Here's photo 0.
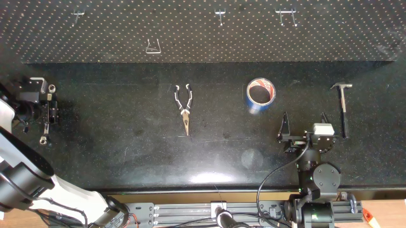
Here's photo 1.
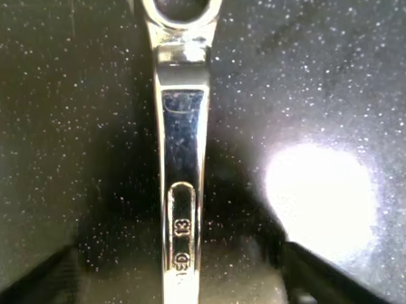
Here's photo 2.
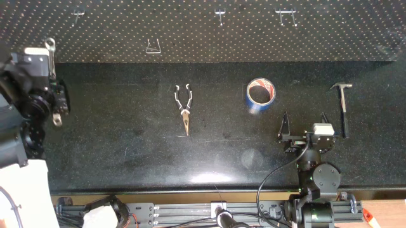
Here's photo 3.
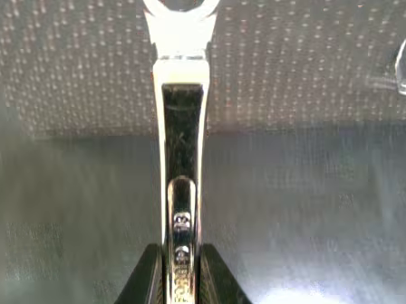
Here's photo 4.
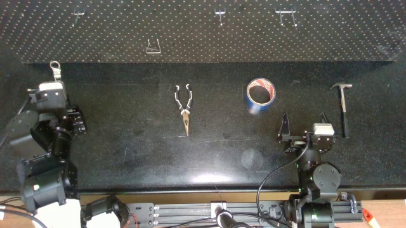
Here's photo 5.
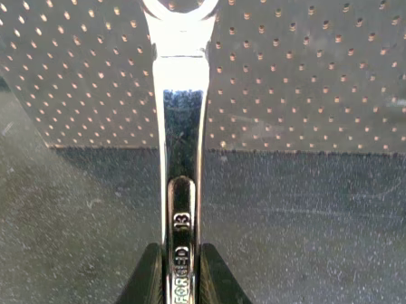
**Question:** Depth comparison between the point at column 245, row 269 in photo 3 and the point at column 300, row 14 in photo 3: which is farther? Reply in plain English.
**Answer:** Out of the point at column 245, row 269 in photo 3 and the point at column 300, row 14 in photo 3, the one further from the camera is the point at column 245, row 269 in photo 3.

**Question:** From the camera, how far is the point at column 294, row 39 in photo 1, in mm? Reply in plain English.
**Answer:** Seen from the camera, the point at column 294, row 39 in photo 1 lies at a depth of 92 mm.

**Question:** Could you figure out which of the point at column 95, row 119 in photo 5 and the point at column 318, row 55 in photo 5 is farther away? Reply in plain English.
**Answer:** Of the point at column 95, row 119 in photo 5 and the point at column 318, row 55 in photo 5, the camera is farther from the point at column 95, row 119 in photo 5.

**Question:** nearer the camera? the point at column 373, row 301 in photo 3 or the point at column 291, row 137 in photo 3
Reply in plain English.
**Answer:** From the camera's viewpoint, the closer of the point at column 373, row 301 in photo 3 and the point at column 291, row 137 in photo 3 is the point at column 373, row 301 in photo 3.

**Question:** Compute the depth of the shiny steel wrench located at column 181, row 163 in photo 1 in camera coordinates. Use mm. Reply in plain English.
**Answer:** The distance from the camera to the shiny steel wrench located at column 181, row 163 in photo 1 is 89 mm.

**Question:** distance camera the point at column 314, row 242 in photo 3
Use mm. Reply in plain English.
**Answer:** Looking through the camera, the point at column 314, row 242 in photo 3 is about 339 mm away.

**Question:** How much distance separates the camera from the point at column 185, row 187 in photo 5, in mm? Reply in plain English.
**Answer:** The depth of the point at column 185, row 187 in photo 5 is 86 mm.

